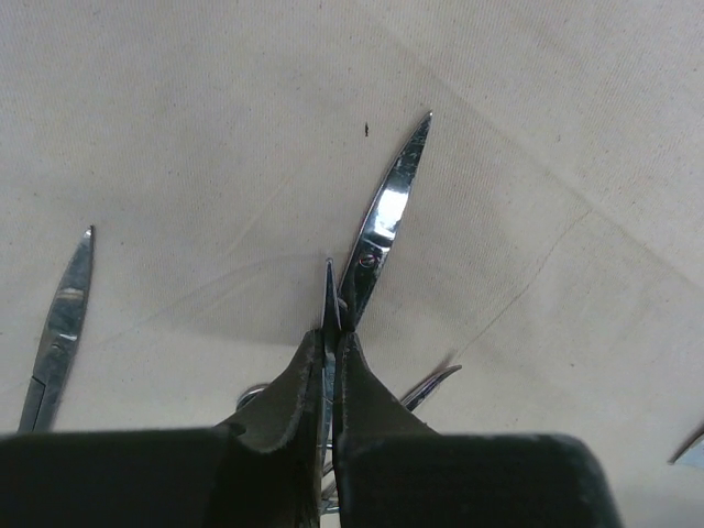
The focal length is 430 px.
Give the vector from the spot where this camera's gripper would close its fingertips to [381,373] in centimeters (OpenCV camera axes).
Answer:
(1.6, 1.5, 1.1)

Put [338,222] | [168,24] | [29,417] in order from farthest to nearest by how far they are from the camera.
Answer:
[29,417], [338,222], [168,24]

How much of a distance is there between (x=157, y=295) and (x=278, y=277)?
40mm

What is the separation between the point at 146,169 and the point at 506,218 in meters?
0.105

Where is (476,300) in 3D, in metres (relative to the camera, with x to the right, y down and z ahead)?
(0.040, 0.011, 0.146)

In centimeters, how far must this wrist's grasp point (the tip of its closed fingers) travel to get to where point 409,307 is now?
2.8

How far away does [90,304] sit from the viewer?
0.137 meters

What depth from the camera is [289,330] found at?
147 mm

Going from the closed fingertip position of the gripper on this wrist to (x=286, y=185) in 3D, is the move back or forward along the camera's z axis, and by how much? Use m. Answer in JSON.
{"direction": "back", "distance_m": 0.026}

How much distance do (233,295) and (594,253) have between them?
118mm

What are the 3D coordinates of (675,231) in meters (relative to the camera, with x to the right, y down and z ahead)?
(0.102, -0.012, 0.136)

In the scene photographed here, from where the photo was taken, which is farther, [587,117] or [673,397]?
[673,397]

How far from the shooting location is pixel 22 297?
13.4 centimetres

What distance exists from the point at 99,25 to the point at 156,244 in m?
0.058

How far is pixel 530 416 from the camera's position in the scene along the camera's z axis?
17.6 cm

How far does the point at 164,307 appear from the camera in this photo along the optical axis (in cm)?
14.0

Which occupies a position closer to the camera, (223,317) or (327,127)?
(327,127)

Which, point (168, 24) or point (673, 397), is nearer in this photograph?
point (168, 24)

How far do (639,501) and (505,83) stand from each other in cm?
21.8

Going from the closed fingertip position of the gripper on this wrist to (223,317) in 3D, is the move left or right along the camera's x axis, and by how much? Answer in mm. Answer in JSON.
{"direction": "left", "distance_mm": 37}

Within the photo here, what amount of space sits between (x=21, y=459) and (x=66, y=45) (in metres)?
0.108

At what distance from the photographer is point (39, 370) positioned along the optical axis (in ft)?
0.485

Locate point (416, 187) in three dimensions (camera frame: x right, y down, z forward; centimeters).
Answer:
(1.7, -2.3, 12.5)

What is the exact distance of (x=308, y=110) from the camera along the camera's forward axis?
0.113 meters

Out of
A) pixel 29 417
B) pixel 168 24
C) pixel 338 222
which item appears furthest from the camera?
pixel 29 417

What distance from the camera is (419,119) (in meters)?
0.115

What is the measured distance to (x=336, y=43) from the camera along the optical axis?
0.105m
